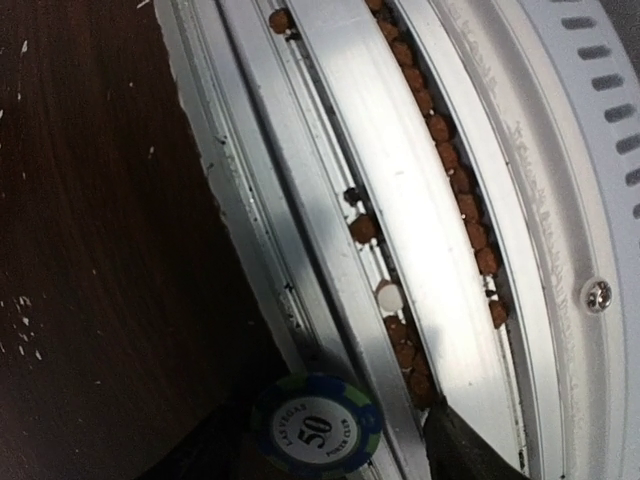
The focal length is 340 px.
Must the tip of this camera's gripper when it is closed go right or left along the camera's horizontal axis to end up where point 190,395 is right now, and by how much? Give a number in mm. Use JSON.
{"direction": "left", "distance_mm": 46}

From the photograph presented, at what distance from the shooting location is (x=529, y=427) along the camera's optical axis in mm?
91

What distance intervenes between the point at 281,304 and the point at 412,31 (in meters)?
0.087

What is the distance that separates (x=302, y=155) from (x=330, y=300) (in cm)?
4.0

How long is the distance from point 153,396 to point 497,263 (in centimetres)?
11.8

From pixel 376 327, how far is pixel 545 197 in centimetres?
6.1

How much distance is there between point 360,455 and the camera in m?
0.087

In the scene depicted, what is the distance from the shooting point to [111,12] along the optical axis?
8.4 cm

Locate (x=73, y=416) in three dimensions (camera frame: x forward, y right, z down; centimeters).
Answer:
(10.1, -10.7, 7.0)

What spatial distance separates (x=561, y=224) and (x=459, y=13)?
6.8cm

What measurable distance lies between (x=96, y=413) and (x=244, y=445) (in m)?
0.063

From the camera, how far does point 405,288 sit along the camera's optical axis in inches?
3.48

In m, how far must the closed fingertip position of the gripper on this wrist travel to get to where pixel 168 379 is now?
0.054

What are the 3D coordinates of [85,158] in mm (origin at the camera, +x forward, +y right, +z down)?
(90, -82, -31)

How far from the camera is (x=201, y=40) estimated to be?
0.084 metres

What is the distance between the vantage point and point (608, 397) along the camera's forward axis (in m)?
0.085

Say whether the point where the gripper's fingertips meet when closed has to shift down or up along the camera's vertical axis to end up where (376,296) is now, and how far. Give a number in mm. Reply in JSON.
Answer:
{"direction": "up", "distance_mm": 40}

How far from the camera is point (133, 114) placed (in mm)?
88

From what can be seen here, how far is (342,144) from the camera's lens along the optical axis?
0.087m

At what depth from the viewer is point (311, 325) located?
9.2 centimetres

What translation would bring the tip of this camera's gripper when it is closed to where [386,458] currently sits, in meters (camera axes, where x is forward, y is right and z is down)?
(0.001, 0.018, 0.016)

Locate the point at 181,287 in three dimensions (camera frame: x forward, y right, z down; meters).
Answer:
(0.092, -0.044, 0.011)
